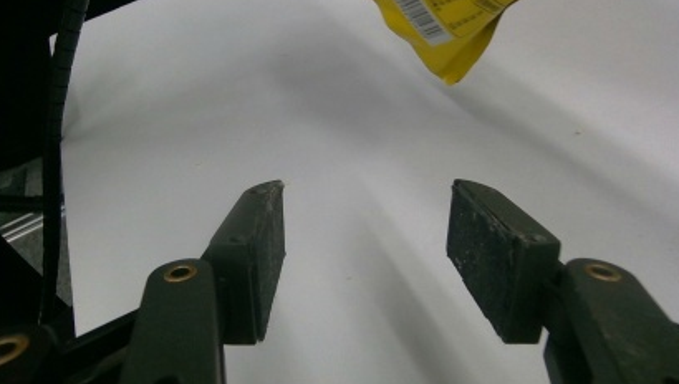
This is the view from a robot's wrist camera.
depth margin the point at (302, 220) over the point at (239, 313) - 0.10 metres
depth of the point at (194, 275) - 0.06 metres
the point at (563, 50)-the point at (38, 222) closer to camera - the point at (563, 50)
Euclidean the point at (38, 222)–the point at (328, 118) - 1.25 metres
